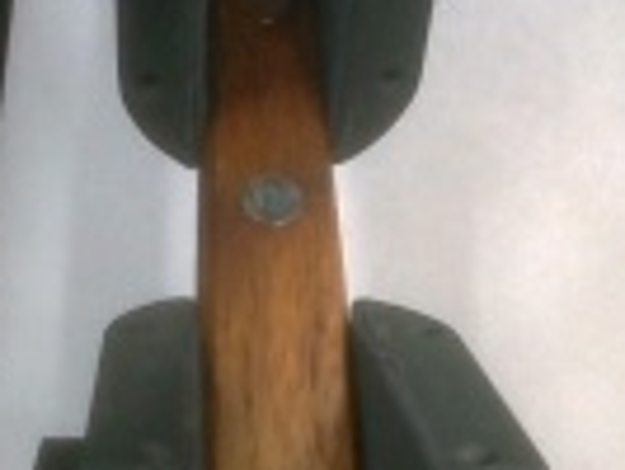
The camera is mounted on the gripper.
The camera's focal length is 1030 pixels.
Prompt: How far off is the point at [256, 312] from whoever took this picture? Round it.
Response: 8 cm

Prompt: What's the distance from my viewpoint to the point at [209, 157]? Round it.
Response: 10 cm

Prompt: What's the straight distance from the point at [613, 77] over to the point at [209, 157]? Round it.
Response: 11 cm

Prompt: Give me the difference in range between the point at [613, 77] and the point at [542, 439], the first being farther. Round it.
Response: 3 cm

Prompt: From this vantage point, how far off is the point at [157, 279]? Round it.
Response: 16 cm

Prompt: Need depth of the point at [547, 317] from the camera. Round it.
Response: 17 cm

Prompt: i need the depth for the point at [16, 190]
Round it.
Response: 16 cm

